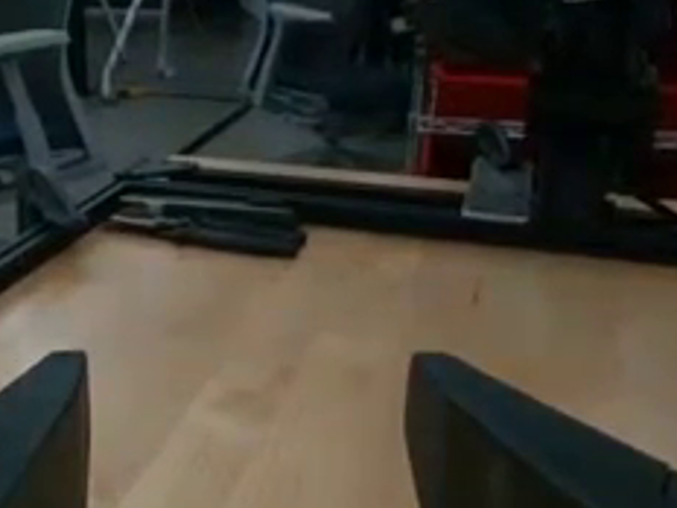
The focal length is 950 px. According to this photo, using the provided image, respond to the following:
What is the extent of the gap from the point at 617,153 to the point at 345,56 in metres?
2.574

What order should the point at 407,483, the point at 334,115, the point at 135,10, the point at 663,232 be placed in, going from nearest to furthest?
1. the point at 407,483
2. the point at 663,232
3. the point at 334,115
4. the point at 135,10

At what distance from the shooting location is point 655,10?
0.548 m

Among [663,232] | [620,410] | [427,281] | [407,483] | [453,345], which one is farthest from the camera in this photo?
[663,232]

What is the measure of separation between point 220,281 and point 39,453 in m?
0.580

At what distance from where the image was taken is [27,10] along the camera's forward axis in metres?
2.190

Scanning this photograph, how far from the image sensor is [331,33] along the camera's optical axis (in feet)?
10.463

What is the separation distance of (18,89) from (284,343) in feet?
5.382

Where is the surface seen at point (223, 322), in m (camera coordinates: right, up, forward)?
(-0.074, -0.043, 0.590)

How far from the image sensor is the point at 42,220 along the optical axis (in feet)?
2.406

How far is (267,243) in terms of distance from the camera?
0.710 m

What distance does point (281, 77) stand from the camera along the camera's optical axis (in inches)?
127.85

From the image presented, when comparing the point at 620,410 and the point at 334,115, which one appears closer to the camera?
the point at 620,410

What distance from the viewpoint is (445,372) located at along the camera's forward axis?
0.104 metres

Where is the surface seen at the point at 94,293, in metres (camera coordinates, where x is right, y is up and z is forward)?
(-0.165, -0.027, 0.623)

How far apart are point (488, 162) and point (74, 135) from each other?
1537 mm

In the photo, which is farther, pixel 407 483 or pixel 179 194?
pixel 179 194

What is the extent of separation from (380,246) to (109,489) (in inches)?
14.61

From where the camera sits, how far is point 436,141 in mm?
2128

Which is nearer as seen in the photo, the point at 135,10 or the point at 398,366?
the point at 398,366

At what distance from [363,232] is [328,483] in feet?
1.195

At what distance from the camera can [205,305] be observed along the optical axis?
24.16 inches

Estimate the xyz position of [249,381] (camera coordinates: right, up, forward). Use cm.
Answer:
(-5.0, -7.0, 52.0)
